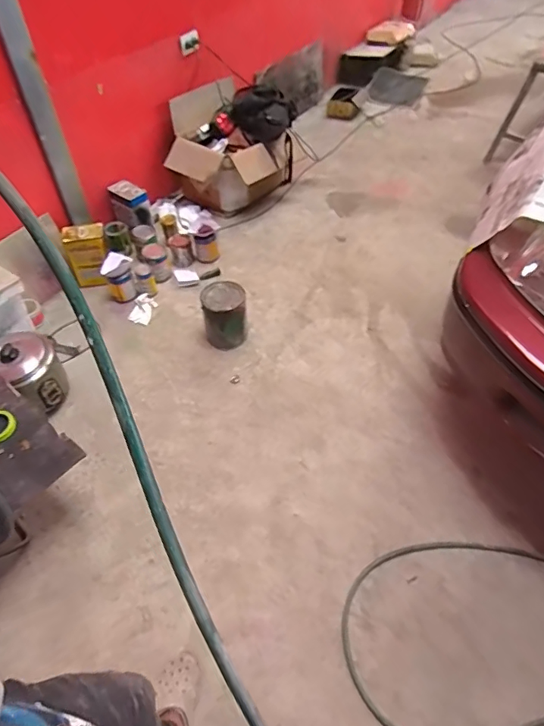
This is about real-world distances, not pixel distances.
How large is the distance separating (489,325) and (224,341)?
0.903m

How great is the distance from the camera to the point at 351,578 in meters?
1.306

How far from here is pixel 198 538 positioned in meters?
1.373

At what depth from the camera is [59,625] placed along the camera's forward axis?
119.1 centimetres

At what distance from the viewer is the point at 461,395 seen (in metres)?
1.630

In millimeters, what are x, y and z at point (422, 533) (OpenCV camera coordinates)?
(424, 483, 1401)

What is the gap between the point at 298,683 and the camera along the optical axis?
1167 millimetres

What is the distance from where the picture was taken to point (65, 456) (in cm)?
119.8

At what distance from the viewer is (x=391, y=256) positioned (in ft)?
7.253

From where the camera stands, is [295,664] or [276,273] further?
[276,273]

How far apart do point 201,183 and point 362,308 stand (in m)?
1.032

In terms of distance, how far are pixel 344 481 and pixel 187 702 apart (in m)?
0.694

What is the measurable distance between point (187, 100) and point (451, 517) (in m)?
2.206

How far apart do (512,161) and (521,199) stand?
0.876 ft

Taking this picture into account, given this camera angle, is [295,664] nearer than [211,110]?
Yes

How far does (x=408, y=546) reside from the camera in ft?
4.533

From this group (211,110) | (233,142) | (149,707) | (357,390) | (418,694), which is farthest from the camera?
(211,110)

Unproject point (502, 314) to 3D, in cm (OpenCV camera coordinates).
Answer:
(59.3, -12.7, 127.3)

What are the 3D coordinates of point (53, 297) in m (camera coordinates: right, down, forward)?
(-0.923, -0.277, 1.997)

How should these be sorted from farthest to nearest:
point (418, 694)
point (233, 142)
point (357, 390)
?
1. point (233, 142)
2. point (357, 390)
3. point (418, 694)

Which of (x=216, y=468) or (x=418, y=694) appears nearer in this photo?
(x=418, y=694)

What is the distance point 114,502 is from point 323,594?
65.5 centimetres

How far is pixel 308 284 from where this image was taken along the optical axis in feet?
6.679
